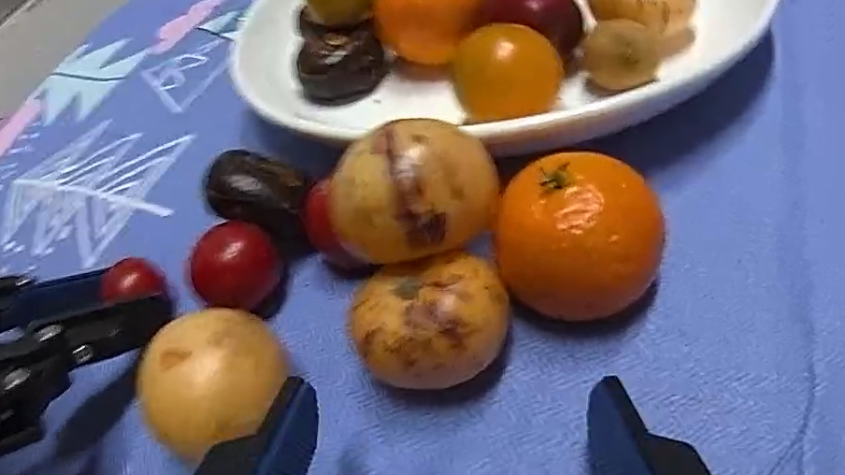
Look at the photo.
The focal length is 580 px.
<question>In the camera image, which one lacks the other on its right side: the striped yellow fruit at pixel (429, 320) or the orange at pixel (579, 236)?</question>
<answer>The orange.</answer>
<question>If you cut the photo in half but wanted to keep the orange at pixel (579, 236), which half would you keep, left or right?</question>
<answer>Right.</answer>
